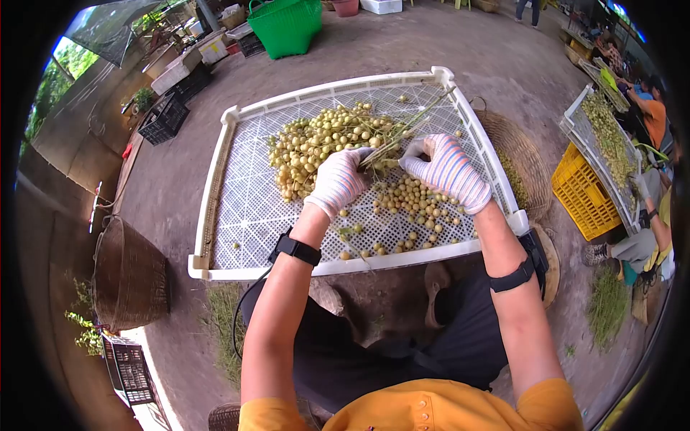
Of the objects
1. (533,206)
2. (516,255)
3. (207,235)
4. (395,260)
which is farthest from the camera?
(533,206)

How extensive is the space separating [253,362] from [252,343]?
2.7cm

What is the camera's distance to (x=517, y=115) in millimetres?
908

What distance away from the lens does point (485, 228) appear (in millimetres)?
247

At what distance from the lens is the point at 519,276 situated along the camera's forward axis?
21.7 centimetres

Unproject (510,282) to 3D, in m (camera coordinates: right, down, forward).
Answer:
(0.210, 0.093, 0.225)

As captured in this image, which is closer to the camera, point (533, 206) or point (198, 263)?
point (198, 263)

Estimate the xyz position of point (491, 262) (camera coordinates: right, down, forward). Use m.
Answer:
(0.188, 0.068, 0.249)

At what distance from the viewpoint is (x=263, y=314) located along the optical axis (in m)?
0.248

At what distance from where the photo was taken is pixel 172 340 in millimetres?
671

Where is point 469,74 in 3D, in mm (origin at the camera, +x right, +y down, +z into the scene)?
(761, -882, 1066)

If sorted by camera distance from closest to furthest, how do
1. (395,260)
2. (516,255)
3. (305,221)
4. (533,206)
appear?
(516,255)
(305,221)
(395,260)
(533,206)

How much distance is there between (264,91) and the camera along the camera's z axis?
1230mm

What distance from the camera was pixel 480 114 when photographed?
0.722 metres

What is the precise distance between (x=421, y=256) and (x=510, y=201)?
0.829ft

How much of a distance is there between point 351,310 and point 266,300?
0.503 m

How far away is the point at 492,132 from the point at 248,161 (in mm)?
956

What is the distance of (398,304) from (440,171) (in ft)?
1.842

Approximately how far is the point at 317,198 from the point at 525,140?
0.911 meters

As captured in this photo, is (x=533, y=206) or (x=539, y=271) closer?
(x=539, y=271)

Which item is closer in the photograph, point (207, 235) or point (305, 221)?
point (305, 221)

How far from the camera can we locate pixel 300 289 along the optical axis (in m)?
0.287

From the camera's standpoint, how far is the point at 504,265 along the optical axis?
0.231 m
